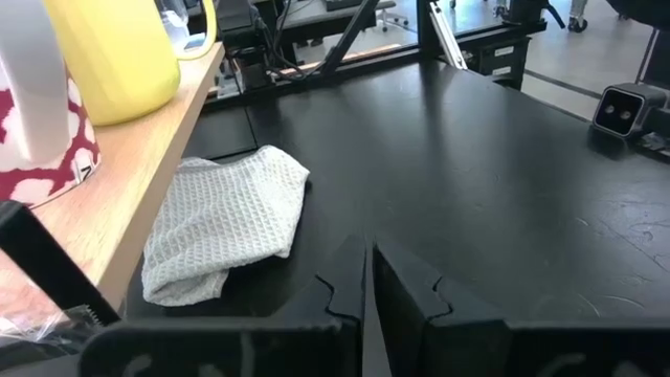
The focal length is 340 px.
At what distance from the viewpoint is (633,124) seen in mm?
340

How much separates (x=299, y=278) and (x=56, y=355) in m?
0.189

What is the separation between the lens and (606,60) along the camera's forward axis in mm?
2719

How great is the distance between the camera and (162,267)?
267 mm

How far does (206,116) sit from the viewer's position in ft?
2.039

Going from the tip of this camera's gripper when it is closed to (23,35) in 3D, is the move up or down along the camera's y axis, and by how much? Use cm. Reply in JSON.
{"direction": "up", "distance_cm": 6.4}

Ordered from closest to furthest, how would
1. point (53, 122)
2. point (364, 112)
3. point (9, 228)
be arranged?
point (9, 228), point (53, 122), point (364, 112)

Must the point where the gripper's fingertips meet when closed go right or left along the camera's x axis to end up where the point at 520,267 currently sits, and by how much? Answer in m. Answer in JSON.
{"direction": "right", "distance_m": 0.118}

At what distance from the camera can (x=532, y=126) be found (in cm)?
40.4

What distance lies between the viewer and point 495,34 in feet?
2.360

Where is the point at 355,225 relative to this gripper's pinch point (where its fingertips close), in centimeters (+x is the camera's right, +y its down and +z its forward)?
(0.6, 1.1, 19.4)

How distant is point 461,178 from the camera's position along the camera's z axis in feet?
1.109

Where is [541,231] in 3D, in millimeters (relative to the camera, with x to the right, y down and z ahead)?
(157, 31, 260)

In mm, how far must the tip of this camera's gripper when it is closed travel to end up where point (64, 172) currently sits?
130

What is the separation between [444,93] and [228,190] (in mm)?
367

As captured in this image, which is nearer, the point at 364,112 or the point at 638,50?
the point at 364,112

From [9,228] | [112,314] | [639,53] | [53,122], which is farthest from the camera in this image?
[639,53]

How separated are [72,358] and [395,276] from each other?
86 millimetres

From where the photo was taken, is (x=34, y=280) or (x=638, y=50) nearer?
(x=34, y=280)

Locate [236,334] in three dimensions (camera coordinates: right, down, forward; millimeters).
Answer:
(-11, 15, 35)

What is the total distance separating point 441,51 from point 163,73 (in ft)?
1.994

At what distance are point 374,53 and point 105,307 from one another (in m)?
0.729

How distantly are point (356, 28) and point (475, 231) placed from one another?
52.5 centimetres

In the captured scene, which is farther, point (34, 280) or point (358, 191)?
point (358, 191)

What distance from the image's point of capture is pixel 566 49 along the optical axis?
3.079 meters

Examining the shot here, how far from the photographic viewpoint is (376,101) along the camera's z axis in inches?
21.71

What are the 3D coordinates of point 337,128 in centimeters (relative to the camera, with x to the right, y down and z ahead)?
(0.0, -9.2, 49.2)
